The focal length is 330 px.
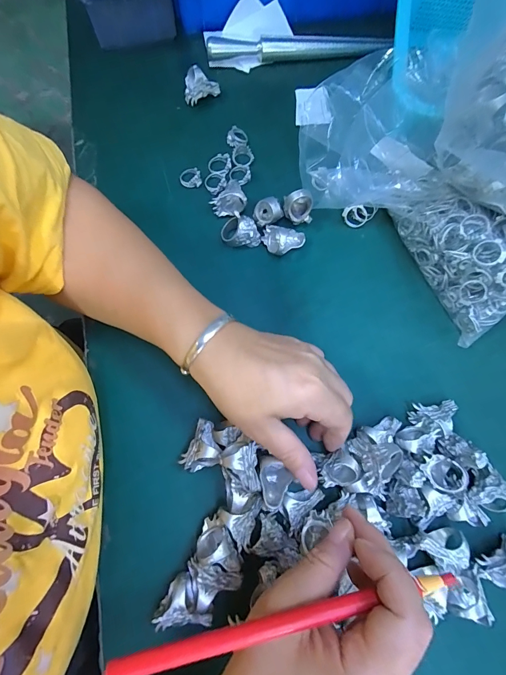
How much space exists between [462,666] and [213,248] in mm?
383

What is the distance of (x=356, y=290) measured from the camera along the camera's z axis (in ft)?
1.030

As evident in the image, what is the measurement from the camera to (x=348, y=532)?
0.192m

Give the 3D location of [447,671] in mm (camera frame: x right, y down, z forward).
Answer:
(141, 242, 240)

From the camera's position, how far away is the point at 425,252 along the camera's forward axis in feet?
0.989

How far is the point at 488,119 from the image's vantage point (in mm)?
240

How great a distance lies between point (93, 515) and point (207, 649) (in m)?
0.111

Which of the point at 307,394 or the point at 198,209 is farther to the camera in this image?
the point at 198,209

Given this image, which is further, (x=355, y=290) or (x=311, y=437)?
(x=355, y=290)

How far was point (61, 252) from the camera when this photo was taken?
221 mm

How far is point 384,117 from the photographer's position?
0.933 ft

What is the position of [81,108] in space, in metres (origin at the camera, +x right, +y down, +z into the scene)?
(-0.189, -0.252, 0.363)

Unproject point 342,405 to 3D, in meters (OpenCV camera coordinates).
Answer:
(0.060, 0.046, 0.221)

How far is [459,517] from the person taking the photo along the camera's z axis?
245 millimetres

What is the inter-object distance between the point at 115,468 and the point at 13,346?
13.5 cm

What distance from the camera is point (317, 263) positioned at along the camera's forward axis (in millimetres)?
320

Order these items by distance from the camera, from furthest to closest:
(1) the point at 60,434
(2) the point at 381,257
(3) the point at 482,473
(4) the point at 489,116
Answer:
1. (2) the point at 381,257
2. (3) the point at 482,473
3. (4) the point at 489,116
4. (1) the point at 60,434

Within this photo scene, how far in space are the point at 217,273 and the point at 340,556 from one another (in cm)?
23.6

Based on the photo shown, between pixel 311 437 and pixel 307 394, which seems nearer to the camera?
pixel 307 394

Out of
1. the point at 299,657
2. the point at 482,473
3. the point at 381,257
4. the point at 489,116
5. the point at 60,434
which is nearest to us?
the point at 299,657

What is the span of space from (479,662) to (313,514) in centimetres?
16.0

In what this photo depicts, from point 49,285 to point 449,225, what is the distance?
0.312m

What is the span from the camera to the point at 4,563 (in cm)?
16.0
